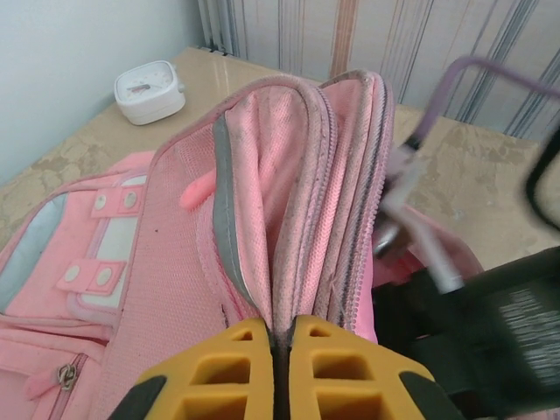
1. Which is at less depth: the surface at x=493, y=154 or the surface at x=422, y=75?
The surface at x=493, y=154.
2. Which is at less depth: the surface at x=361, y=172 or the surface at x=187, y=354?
The surface at x=187, y=354.
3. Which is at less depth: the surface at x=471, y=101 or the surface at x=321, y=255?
The surface at x=321, y=255.
